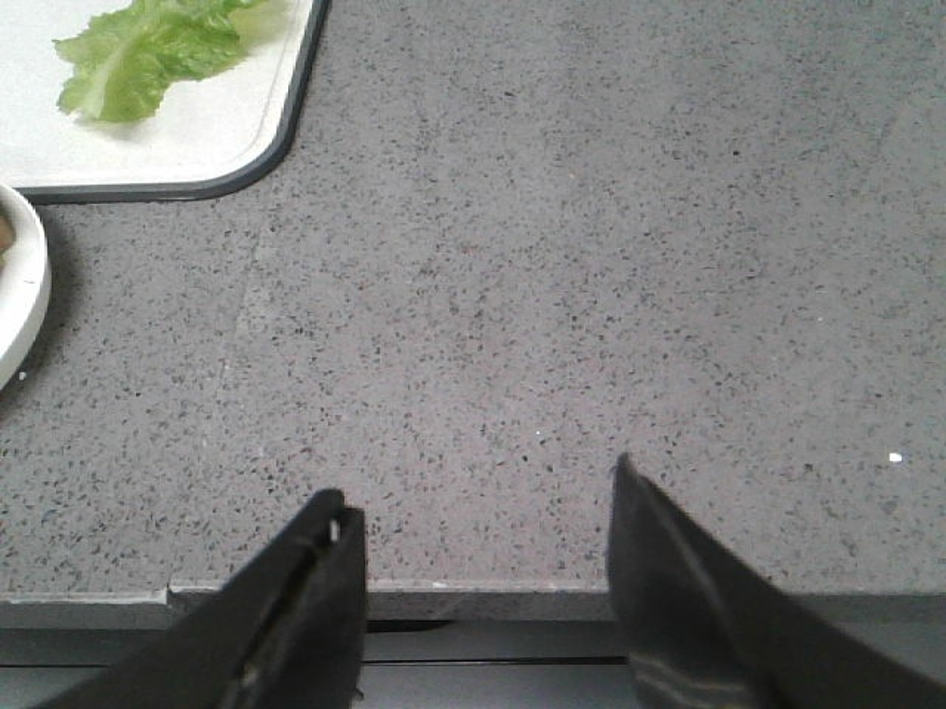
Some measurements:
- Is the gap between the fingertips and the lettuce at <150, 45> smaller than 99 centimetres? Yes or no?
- Yes
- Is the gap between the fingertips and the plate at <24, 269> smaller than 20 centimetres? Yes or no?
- No
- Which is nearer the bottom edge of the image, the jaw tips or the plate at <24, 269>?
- The jaw tips
